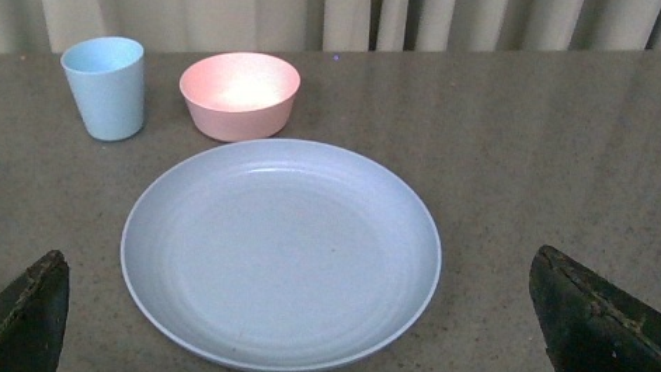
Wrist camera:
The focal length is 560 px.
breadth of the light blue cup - 6.8 centimetres
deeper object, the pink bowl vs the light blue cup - The pink bowl
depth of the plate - 41.4 centimetres
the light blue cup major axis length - 10.4 centimetres
